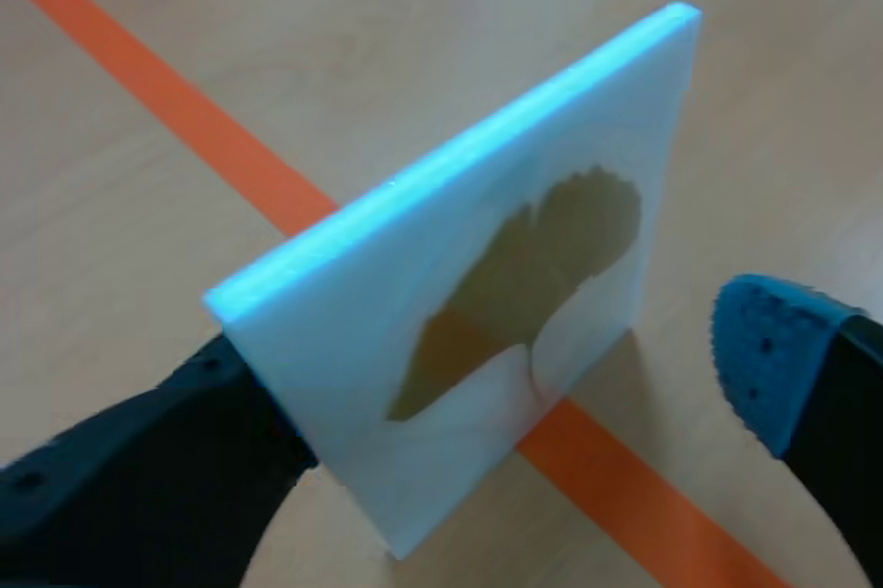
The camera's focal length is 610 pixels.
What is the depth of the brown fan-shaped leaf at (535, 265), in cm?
11.0
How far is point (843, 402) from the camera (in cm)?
8.9
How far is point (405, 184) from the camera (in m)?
0.076
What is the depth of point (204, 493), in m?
0.083
